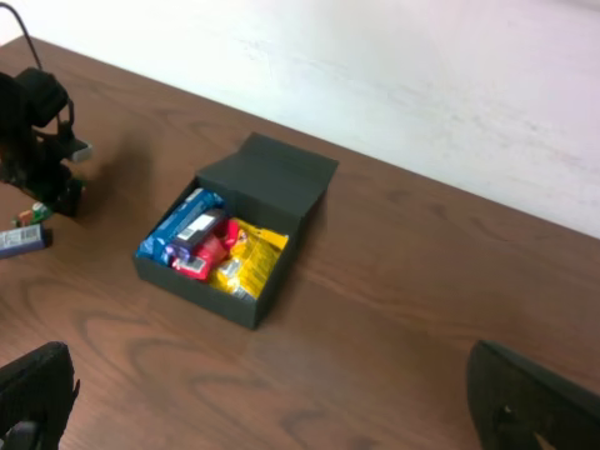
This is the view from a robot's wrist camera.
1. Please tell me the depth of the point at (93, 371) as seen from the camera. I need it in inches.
20.7
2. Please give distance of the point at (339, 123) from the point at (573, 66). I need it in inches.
15.8
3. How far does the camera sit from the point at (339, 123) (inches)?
34.4
